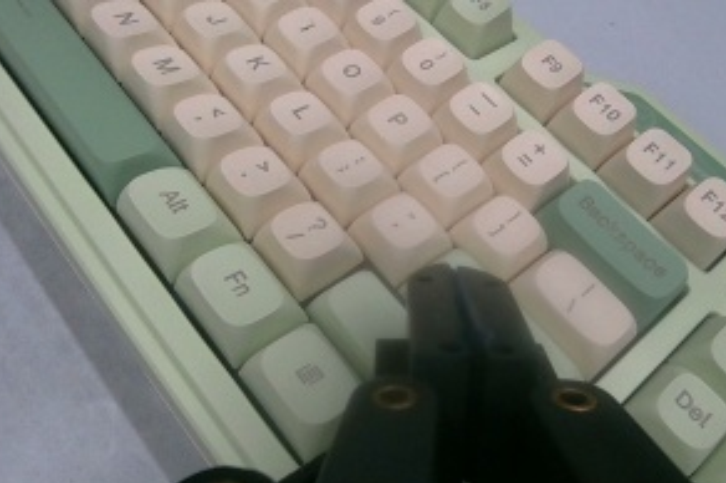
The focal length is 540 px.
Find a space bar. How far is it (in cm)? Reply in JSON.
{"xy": [113, 143], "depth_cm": 11.5}
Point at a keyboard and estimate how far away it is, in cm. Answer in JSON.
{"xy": [267, 150], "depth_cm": 12.2}
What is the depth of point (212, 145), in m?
0.120
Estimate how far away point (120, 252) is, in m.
0.111
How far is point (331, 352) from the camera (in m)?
0.102
